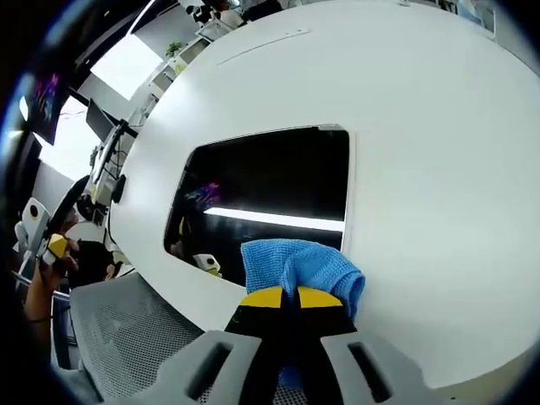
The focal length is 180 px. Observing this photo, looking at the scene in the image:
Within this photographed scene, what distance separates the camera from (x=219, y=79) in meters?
0.34

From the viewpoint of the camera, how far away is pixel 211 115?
0.28 meters

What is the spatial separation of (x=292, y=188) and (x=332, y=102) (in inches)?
4.43

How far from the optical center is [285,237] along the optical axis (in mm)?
145

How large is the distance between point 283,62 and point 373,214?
0.974 feet

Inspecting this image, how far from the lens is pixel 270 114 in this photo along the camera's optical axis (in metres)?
0.21

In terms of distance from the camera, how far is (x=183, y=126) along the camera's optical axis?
331 millimetres

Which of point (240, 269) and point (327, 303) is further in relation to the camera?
point (240, 269)

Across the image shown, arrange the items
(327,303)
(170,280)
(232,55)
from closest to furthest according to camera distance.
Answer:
1. (327,303)
2. (170,280)
3. (232,55)

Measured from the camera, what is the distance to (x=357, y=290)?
0.10m

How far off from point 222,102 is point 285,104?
0.471 feet

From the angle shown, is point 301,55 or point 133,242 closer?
point 301,55

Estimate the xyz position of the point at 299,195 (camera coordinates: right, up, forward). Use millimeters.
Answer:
(25, 6, 152)

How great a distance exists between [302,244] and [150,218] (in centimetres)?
28.6

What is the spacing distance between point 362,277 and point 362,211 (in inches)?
2.06

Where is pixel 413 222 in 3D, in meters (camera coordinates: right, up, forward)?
(0.107, -0.015, 0.105)

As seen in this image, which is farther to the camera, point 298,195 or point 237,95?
point 237,95

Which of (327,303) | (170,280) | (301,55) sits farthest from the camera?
(301,55)

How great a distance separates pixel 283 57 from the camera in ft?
0.86

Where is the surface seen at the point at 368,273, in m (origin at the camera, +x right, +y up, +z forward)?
(0.071, -0.052, 0.111)

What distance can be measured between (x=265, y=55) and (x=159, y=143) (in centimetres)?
32.7

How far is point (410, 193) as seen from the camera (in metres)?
0.11

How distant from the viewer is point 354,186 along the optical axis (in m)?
0.13
